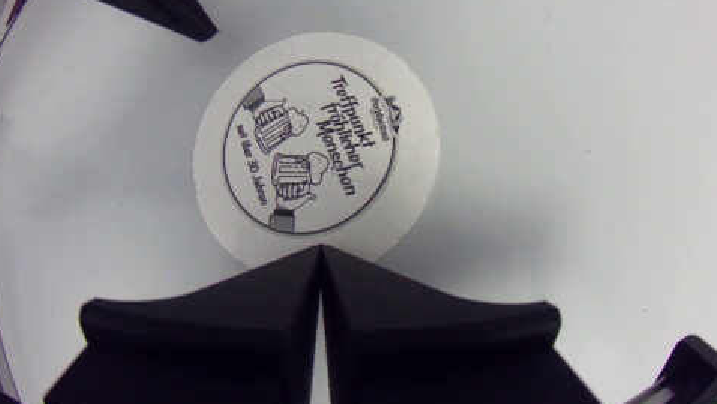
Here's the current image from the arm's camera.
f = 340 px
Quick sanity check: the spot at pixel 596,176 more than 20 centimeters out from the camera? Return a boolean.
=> false
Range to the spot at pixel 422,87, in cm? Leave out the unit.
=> 12.3
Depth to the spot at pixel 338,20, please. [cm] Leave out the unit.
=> 13.5
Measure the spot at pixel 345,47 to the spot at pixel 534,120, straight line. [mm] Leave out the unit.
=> 81
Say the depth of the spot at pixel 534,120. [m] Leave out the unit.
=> 0.113
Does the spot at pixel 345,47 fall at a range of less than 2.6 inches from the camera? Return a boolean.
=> false
